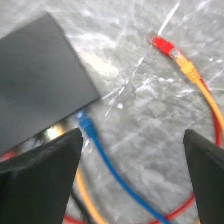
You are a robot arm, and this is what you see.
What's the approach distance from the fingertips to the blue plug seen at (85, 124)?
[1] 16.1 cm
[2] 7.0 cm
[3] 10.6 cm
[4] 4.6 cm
[4]
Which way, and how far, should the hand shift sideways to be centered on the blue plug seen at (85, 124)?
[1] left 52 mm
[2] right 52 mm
[1]
